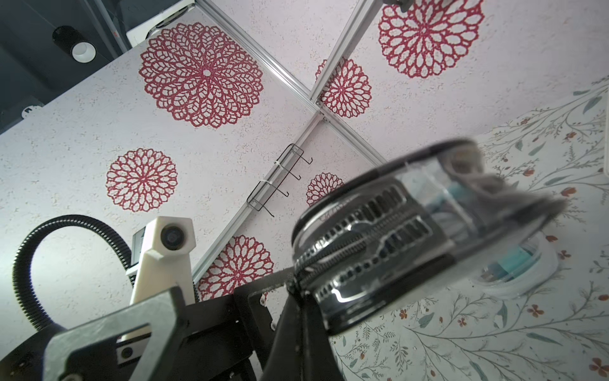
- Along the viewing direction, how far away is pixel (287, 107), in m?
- 0.792 m
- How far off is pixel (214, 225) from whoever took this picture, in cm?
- 62.1 cm
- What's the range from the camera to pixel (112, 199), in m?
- 0.556 m
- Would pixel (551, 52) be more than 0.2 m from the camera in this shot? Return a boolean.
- true
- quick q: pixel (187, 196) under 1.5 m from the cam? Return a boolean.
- true
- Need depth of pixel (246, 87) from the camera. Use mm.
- 758 mm
